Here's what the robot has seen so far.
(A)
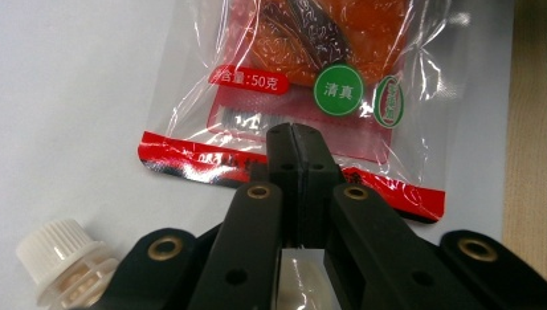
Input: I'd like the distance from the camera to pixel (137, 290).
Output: 50 mm
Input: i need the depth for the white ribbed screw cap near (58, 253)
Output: 87 mm
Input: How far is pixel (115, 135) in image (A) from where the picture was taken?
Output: 118 mm
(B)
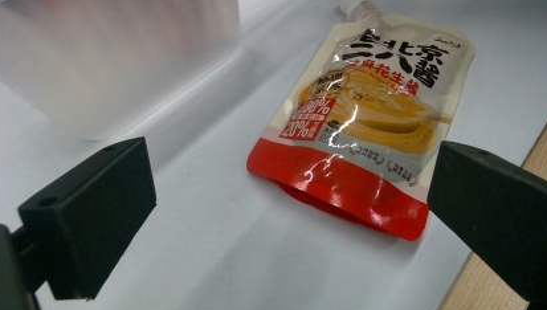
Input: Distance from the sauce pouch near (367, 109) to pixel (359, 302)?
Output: 93 mm
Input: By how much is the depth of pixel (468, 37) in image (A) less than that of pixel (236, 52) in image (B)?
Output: 68 mm
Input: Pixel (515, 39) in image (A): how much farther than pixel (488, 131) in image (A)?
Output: 22 mm
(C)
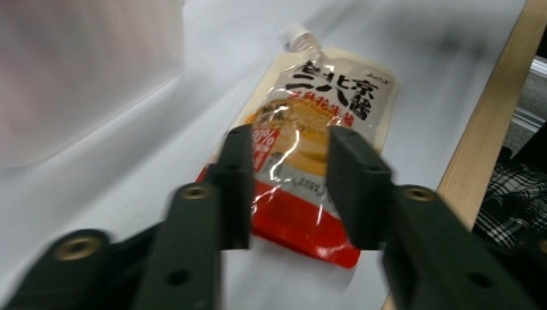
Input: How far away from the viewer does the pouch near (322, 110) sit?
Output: 175 mm
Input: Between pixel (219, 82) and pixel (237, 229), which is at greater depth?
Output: pixel (219, 82)
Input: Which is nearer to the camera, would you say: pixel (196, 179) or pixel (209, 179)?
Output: pixel (209, 179)
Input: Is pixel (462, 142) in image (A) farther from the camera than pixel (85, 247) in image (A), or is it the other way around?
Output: pixel (462, 142) in image (A)
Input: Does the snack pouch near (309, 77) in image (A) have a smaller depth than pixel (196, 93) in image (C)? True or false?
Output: true
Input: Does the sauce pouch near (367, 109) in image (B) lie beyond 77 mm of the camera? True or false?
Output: true
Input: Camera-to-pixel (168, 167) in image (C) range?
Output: 166 mm
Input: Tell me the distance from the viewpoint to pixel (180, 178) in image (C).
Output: 163 mm
